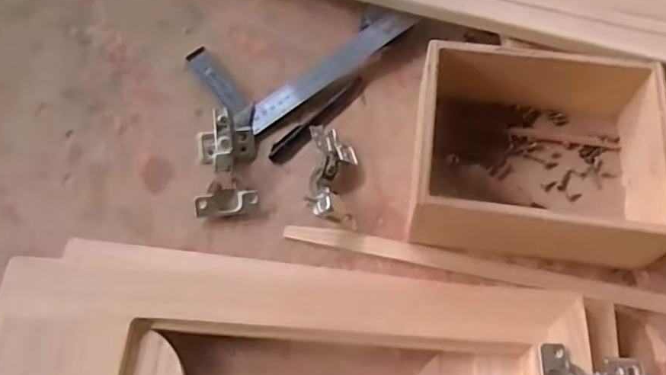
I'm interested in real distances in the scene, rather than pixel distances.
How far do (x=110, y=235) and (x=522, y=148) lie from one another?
400 mm

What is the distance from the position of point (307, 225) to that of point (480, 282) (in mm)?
166

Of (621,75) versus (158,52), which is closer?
(621,75)

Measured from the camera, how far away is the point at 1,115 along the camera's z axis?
619 millimetres

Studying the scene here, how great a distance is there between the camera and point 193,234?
0.559 metres

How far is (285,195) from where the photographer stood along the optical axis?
1.893ft

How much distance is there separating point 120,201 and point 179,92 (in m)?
0.135

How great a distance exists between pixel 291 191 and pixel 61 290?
21.8 centimetres

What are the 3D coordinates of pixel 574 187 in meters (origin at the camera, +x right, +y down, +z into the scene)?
(0.231, 0.000, 0.573)

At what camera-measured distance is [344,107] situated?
61.8 cm

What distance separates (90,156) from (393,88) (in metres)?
0.320

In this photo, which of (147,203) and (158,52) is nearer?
(147,203)

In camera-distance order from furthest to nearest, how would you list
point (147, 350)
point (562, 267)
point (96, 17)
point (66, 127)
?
1. point (96, 17)
2. point (66, 127)
3. point (562, 267)
4. point (147, 350)

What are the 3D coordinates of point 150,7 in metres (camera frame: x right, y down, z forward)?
(-0.211, -0.208, 0.686)

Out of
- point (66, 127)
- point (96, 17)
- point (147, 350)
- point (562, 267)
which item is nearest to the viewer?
point (147, 350)

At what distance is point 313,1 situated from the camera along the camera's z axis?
2.243 feet

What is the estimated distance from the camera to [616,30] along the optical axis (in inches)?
21.89

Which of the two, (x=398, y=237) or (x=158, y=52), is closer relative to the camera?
(x=398, y=237)

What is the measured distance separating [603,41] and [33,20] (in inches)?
24.01

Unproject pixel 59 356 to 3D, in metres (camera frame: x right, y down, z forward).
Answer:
(-0.213, 0.132, 0.469)

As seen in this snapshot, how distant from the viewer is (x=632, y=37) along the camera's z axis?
551mm

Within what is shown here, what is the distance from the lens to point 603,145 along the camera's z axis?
58.5 centimetres

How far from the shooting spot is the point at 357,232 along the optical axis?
56.1 centimetres
